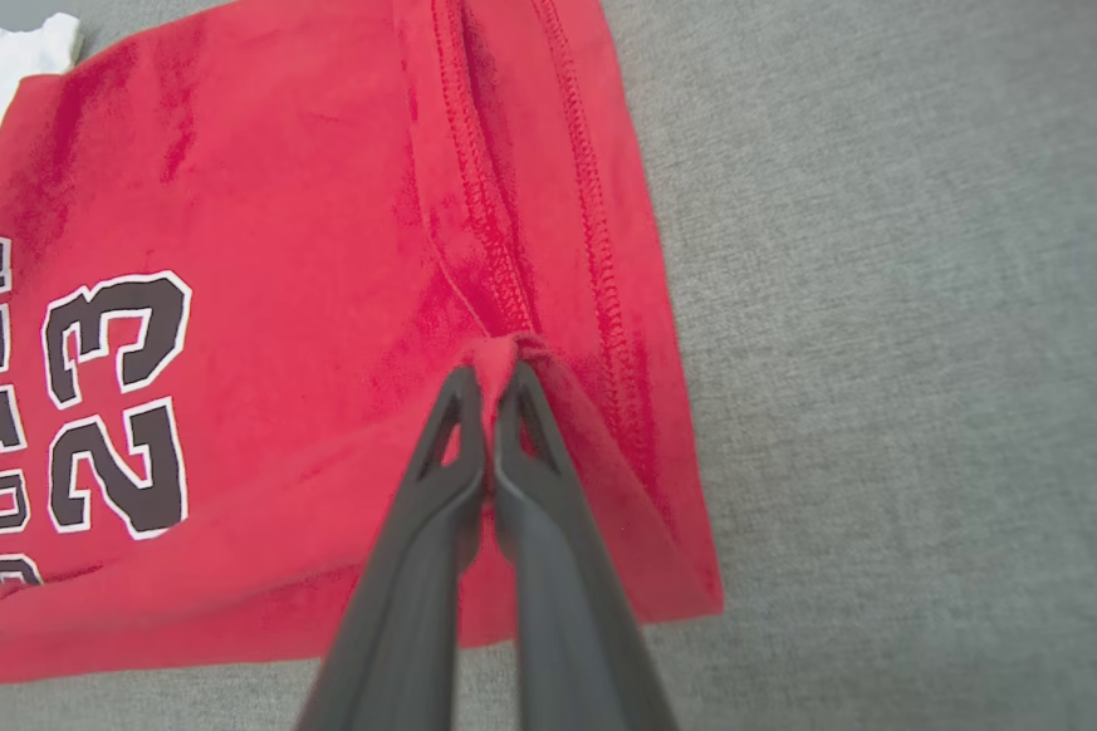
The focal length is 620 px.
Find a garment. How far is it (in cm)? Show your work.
Location: (283, 214)
Opposite edges: (202, 13), (268, 658)
Apparent span = √((268 - 202)² + (658 - 13)²) = 648 px
Real span ≈ 21.2 cm
Depth = focal length · real span / apparent span = 620 · 21.2 / 648 = 20.3 cm
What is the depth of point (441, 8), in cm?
16.7
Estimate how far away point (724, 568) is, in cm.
12.6
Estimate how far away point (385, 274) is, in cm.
16.8
